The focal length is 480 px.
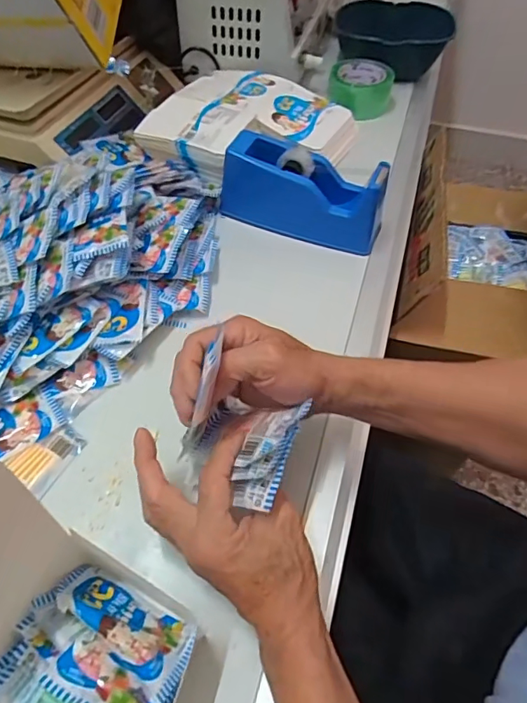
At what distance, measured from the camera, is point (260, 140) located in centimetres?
58.3

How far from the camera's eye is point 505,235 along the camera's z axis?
2.680ft

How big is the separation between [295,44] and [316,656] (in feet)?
2.868

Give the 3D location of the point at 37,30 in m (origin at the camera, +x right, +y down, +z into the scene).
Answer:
(-0.300, -0.426, 0.575)

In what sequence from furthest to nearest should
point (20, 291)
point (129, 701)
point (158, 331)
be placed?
1. point (158, 331)
2. point (20, 291)
3. point (129, 701)

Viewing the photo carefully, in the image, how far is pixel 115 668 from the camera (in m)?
0.302

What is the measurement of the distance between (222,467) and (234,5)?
75.8 centimetres

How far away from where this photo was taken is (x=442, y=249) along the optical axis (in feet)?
2.140

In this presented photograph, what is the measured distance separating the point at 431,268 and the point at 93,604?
0.534 meters

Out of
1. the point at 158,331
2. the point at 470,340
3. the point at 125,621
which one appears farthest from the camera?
the point at 470,340

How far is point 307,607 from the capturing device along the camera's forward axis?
33.1cm

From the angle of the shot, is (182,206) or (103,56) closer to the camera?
(182,206)

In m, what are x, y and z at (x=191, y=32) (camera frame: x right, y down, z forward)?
(-0.128, -0.558, 0.781)

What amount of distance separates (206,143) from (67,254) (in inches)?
11.43

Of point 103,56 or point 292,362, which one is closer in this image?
point 292,362

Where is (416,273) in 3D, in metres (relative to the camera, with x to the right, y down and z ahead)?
(0.209, -0.113, 0.684)

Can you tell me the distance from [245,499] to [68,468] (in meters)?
0.184

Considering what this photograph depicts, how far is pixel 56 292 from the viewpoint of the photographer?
1.455 ft

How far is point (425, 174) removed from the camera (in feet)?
2.639

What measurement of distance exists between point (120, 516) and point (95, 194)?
0.322m

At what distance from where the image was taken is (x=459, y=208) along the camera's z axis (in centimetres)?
88.7

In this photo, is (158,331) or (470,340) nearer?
(158,331)

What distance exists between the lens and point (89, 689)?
28.6cm
